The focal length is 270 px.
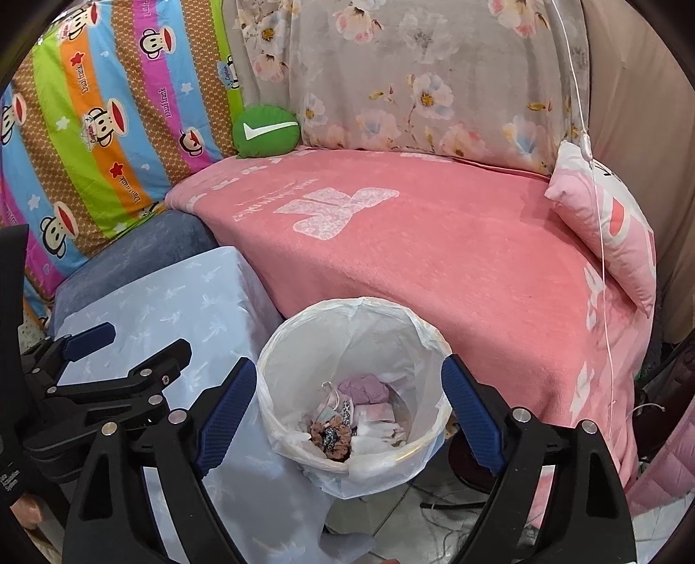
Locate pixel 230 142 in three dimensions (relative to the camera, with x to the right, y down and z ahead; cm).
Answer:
(-62.0, -77.3, 114.2)

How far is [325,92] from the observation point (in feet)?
3.002

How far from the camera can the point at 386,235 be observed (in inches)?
19.23

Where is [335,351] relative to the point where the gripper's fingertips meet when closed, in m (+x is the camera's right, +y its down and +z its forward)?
(-0.025, 0.065, 0.321)

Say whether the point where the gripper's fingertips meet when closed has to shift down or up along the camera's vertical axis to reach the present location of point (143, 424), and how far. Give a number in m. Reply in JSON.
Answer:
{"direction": "down", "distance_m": 0.018}

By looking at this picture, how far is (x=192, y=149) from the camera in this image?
0.975m

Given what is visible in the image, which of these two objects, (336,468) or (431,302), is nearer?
(336,468)

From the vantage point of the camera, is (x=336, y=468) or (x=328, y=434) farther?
(x=328, y=434)

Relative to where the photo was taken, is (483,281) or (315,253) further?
(315,253)

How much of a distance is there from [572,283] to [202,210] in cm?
101.0

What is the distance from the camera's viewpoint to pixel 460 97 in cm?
64.4

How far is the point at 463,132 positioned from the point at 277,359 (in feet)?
2.879

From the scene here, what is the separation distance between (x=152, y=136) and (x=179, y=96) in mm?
222

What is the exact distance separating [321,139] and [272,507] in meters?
1.335

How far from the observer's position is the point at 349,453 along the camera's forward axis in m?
0.386

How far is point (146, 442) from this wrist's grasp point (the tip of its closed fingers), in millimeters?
98

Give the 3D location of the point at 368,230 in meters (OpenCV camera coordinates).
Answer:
(0.036, -0.119, 0.510)

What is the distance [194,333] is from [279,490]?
297 millimetres

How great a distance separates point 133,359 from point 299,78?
1.245m

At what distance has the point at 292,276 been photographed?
0.548m

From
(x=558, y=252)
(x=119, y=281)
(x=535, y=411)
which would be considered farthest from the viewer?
(x=119, y=281)

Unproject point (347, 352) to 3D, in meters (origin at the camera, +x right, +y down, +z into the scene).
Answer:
(-0.004, 0.103, 0.455)

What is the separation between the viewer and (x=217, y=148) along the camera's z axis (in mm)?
1099

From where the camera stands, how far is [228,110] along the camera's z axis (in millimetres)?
1040

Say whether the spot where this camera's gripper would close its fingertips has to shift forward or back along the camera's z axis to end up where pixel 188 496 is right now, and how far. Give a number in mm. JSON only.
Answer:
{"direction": "back", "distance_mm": 87}

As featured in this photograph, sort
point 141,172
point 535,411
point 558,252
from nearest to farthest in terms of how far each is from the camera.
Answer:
point 535,411 → point 558,252 → point 141,172

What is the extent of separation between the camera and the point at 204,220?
788mm
